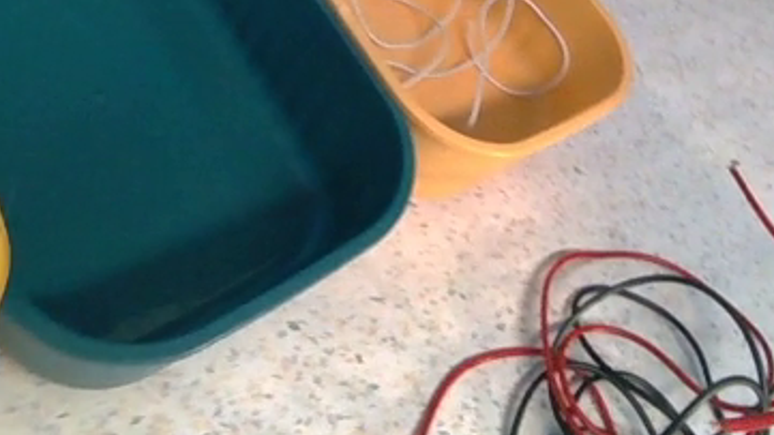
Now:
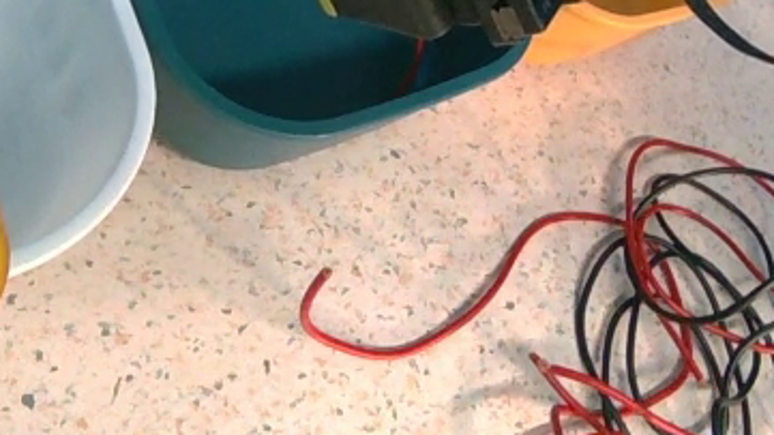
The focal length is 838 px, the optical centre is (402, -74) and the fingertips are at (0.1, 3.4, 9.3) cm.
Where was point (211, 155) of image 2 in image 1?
[85, 379]
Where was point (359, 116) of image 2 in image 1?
[247, 308]
